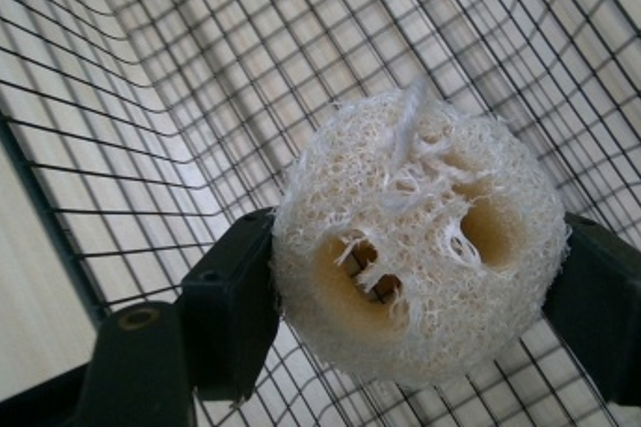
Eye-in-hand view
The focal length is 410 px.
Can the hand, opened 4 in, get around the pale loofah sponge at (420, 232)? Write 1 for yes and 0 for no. 1
